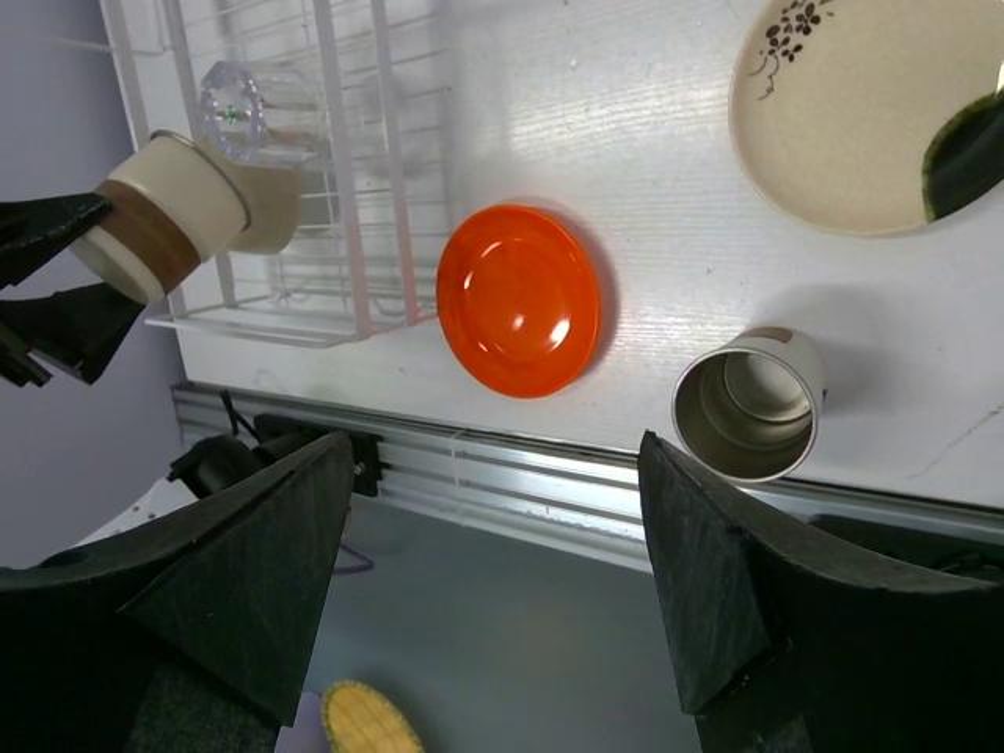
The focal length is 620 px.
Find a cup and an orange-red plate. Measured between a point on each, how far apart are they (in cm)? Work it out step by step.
Cup: pixel (747, 400), depth ≈ 40.6 cm
Orange-red plate: pixel (518, 291), depth ≈ 48.5 cm
Offset in the image plane ≈ 17.2 cm
Depth offset = 48.5 - 40.6 = 7.9 cm
Straight-line distance = √(offset in the image plane² + depth offset²) = √(17.2² + 7.9²) = 18.9 cm
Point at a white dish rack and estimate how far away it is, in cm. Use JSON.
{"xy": [353, 278], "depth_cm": 44.1}
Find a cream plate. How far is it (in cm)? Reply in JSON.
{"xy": [866, 110], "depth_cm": 33.2}
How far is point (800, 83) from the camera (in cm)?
34.5
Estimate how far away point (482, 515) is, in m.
0.580
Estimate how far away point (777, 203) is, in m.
0.358
